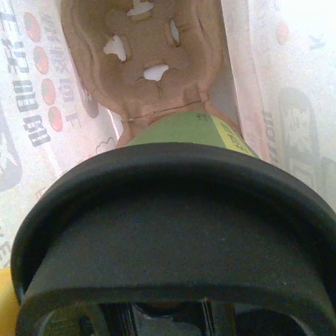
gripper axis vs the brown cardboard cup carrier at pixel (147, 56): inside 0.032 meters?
nope
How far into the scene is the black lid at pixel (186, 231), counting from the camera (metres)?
roughly 0.048 meters
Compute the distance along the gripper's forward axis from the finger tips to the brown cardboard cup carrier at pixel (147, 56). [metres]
roughly 0.124 meters
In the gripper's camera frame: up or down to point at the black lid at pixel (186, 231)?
up
